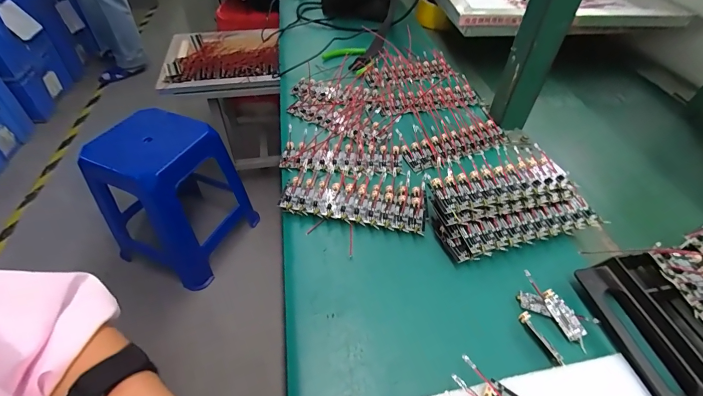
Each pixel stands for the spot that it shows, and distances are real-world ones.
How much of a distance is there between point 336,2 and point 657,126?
66.9 centimetres

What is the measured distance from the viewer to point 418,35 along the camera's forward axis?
2.651 ft

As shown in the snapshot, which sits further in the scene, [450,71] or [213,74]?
[213,74]

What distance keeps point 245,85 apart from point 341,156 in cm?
80.1

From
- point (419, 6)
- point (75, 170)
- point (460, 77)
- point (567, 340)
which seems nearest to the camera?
point (567, 340)

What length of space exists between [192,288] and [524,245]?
1.108 meters

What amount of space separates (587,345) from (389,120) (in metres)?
0.350

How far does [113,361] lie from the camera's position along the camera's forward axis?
0.248 metres

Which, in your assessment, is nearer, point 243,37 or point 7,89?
point 243,37

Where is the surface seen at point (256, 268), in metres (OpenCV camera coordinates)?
(-0.319, 0.236, 1.177)

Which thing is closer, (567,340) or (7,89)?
(567,340)

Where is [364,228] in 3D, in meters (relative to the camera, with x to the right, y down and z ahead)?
(0.014, 0.033, 0.382)

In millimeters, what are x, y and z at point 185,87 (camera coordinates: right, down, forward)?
(-519, -346, 1097)

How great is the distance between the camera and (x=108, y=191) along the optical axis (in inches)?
39.91

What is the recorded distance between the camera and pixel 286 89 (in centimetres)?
59.5

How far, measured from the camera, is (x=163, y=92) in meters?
1.115

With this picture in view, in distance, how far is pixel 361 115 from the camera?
515mm

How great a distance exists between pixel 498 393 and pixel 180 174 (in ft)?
3.112

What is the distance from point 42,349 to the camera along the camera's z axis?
0.763 feet

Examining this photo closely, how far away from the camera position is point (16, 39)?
5.332ft

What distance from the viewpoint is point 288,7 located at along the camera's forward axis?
0.979m

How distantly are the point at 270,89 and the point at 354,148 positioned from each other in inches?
31.62

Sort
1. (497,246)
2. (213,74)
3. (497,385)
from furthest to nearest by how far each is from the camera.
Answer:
(213,74) → (497,246) → (497,385)
